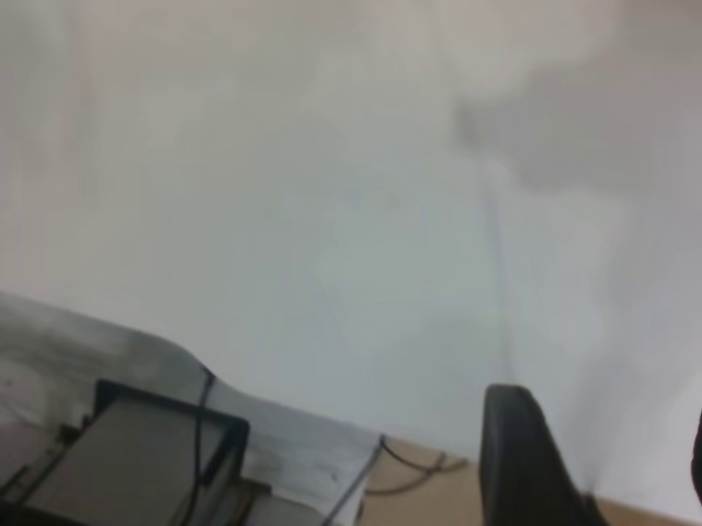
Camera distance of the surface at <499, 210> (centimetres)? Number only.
34.3
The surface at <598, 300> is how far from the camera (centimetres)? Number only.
35.2
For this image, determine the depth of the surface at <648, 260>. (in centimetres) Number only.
33.9
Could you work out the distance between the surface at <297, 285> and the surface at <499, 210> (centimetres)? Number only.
11.9
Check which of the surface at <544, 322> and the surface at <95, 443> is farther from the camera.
surface at <95, 443>
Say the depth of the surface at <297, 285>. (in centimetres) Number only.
38.0
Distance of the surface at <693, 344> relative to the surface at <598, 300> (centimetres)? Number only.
5.5
